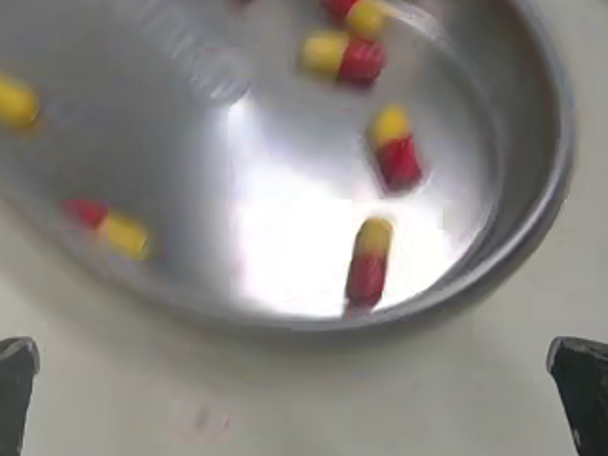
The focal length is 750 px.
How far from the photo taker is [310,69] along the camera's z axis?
17.7cm

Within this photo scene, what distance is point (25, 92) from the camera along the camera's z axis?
0.531 ft

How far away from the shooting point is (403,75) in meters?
0.18

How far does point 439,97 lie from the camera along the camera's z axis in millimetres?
179

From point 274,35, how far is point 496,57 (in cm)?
5.1

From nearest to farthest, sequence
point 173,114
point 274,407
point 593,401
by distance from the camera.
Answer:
point 593,401
point 274,407
point 173,114

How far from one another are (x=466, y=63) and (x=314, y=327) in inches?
2.95

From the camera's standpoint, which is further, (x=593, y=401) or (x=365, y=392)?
(x=365, y=392)

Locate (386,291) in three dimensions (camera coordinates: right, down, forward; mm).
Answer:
(17, 13, 158)

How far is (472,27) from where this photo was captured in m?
0.18

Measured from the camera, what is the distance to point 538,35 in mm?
173

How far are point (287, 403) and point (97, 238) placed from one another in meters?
0.05

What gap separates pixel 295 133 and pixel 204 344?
5.3 cm

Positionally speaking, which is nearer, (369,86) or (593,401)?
(593,401)

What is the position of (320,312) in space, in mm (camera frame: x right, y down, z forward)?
(3, 18, 155)

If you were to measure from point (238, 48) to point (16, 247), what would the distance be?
6.9 centimetres

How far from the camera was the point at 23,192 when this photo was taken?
0.502 ft

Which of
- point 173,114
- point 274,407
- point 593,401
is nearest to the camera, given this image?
point 593,401

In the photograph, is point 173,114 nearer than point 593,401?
No

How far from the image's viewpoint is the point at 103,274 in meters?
0.15

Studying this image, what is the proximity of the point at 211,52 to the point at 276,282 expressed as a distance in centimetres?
5.8

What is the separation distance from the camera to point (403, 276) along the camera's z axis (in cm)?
16.0

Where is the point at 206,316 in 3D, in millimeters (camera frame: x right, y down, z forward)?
(-19, 17, 145)
